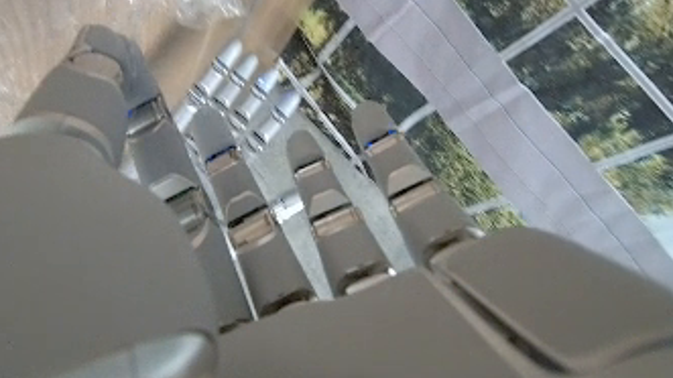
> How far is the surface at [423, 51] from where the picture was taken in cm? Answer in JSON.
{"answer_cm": 79.7}
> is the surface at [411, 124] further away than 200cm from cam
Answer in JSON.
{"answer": false}
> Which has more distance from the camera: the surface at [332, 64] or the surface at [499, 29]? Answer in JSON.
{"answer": "surface at [332, 64]"}
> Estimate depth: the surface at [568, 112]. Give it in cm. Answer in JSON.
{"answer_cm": 72.8}
